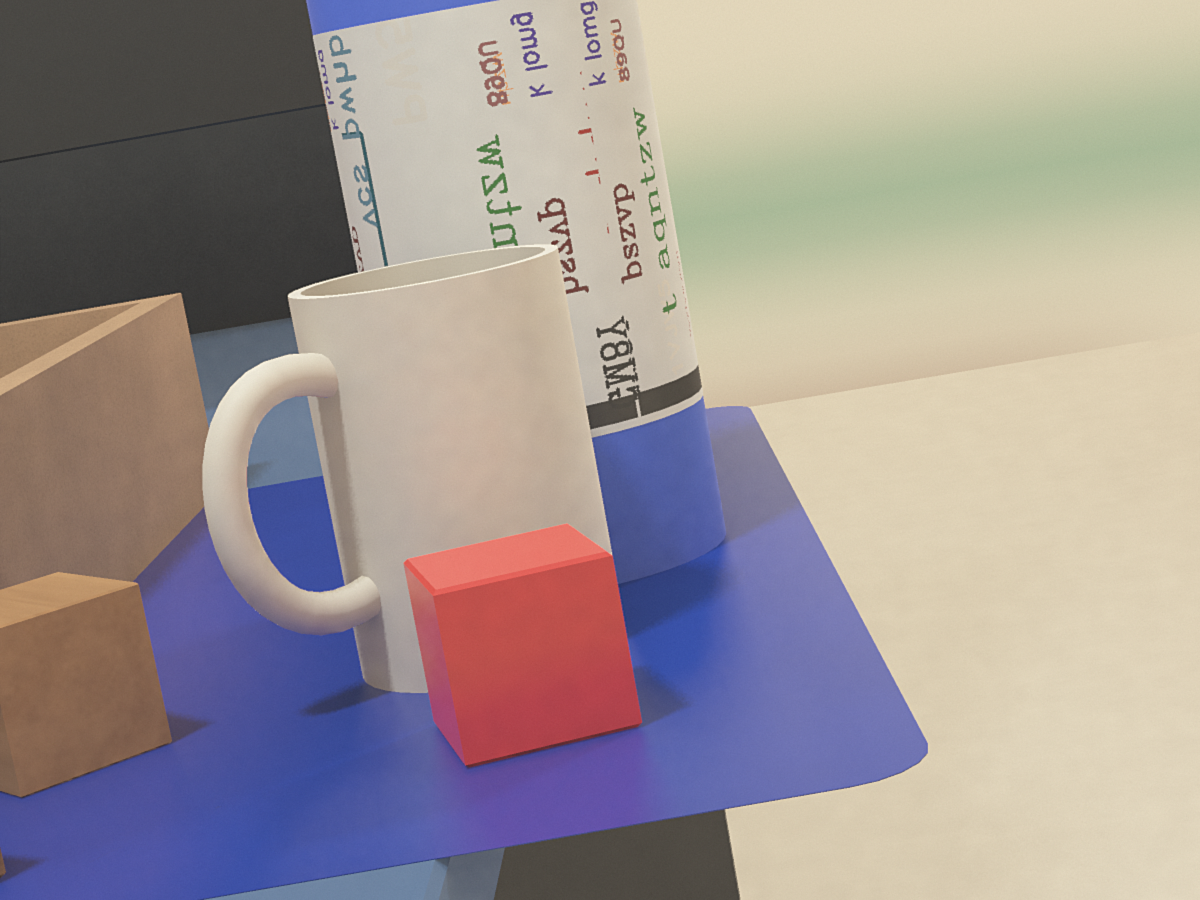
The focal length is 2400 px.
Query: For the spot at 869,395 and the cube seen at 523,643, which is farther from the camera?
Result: The spot at 869,395 lies farther out.
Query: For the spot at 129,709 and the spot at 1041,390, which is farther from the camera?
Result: The spot at 1041,390 lies farther out.
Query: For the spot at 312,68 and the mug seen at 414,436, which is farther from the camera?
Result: The spot at 312,68 lies farther out.
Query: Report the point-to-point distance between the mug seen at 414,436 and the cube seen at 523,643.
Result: My estimate is 0.073 metres.
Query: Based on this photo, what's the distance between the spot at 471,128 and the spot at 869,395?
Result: Straight line: 4.411 metres.
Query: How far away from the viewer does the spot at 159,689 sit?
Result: I'd estimate 0.553 metres.
